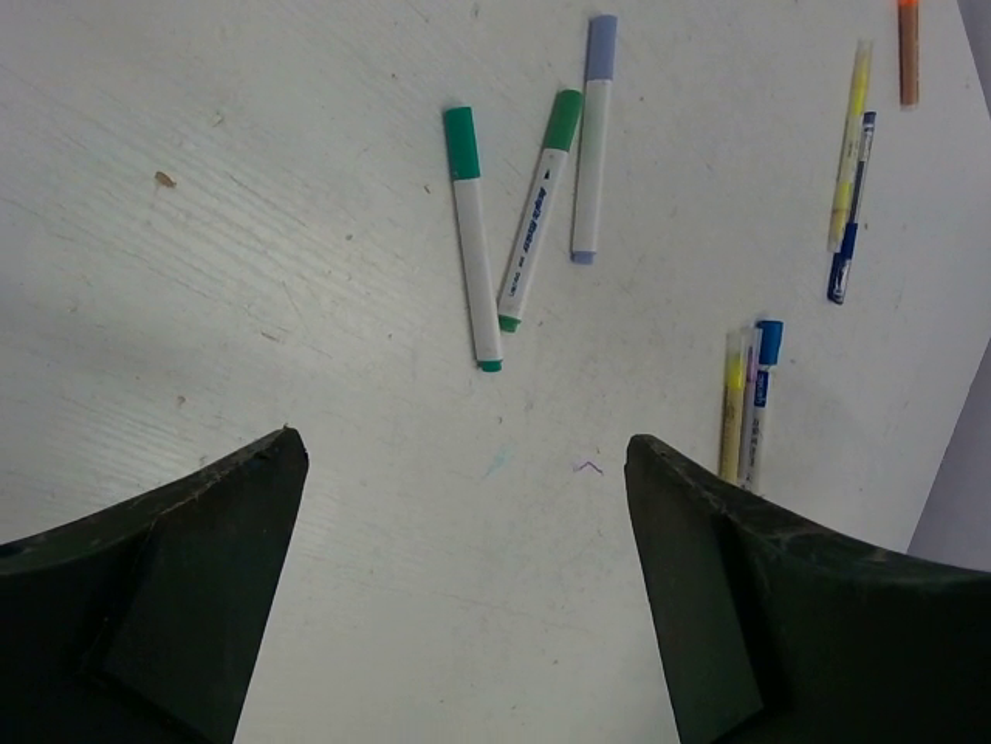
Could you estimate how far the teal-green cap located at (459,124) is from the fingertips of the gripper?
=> 0.174m
